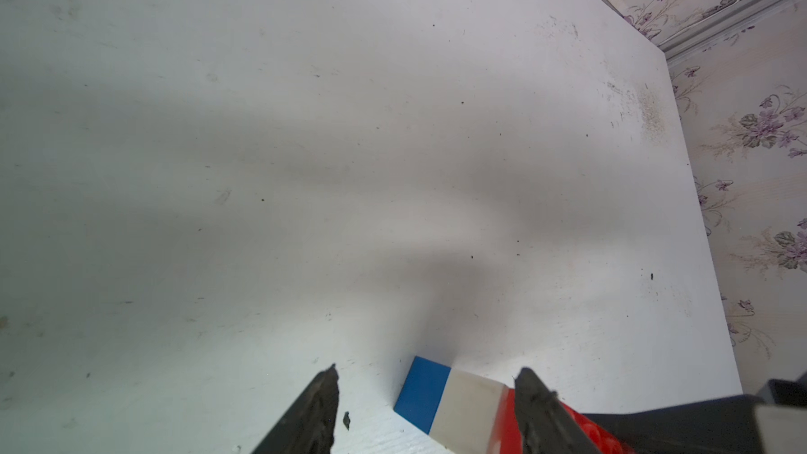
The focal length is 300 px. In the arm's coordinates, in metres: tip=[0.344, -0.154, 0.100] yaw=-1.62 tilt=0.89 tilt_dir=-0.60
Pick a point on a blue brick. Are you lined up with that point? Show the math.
Blue brick: pixel (421, 392)
Spot straight below the gripper: (337, 346)
Error right in the picture: about 0.045 m
Error up in the picture: about -0.025 m
Picture right, in the arm's axes = (cos(yaw), sin(yaw)) = (cos(-1.62), sin(-1.62)) = (-0.049, -0.999)
Picture up, in the arm's axes = (-sin(yaw), cos(yaw)) = (0.999, -0.049)
Move = error right * picture right + error up * picture up = 0.045 * (-0.049, -0.999) + (-0.025) * (0.999, -0.049) = (-0.027, -0.044) m
Target = tip + move = (0.344, -0.154) + (-0.027, -0.044) = (0.317, -0.198) m
Distance to move = sqrt((-0.027)^2 + (-0.044)^2) = 0.052 m
Lined up (within 0.02 m)? 0.052 >= 0.02, so no
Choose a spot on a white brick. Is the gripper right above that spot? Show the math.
White brick: pixel (468, 414)
Spot straight below the gripper: (337, 346)
Error right in the picture: about 0.045 m
Error up in the picture: about -0.025 m
Picture right, in the arm's axes = (cos(yaw), sin(yaw)) = (cos(-1.62), sin(-1.62)) = (-0.049, -0.999)
Picture up, in the arm's axes = (-sin(yaw), cos(yaw)) = (0.999, -0.049)
Move = error right * picture right + error up * picture up = 0.045 * (-0.049, -0.999) + (-0.025) * (0.999, -0.049) = (-0.027, -0.044) m
Target = tip + move = (0.344, -0.154) + (-0.027, -0.044) = (0.317, -0.198) m
Distance to move = sqrt((-0.027)^2 + (-0.044)^2) = 0.052 m
Lined up (within 0.02 m)? 0.052 >= 0.02, so no
